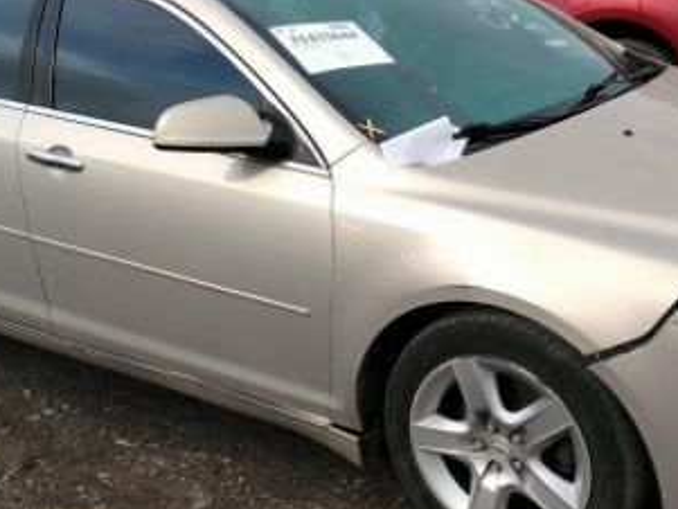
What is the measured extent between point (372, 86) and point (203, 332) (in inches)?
32.9

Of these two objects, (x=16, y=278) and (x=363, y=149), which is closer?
(x=363, y=149)

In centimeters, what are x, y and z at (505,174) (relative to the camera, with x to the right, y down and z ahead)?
(42, -20, 288)

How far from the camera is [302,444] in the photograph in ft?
11.9

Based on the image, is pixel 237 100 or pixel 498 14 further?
pixel 498 14

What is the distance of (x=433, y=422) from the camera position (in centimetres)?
291

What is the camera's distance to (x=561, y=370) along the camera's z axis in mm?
2602

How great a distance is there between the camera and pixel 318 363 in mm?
3076

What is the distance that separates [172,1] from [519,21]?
1181mm

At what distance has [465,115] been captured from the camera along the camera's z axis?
3.19 meters

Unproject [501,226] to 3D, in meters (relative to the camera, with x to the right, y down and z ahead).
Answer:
(0.38, -0.07, 2.71)

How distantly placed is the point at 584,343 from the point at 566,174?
0.52 meters

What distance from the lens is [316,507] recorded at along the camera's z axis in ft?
10.7

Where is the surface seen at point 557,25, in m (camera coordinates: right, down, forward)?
(0.75, -0.79, 3.99)

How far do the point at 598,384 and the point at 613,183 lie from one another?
0.54 meters

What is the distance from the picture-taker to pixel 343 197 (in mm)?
2928

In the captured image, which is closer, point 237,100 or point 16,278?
point 237,100

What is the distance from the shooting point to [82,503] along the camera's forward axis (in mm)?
3402

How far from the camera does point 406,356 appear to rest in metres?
2.88

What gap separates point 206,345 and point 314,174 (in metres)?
0.65

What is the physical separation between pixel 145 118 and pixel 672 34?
367cm
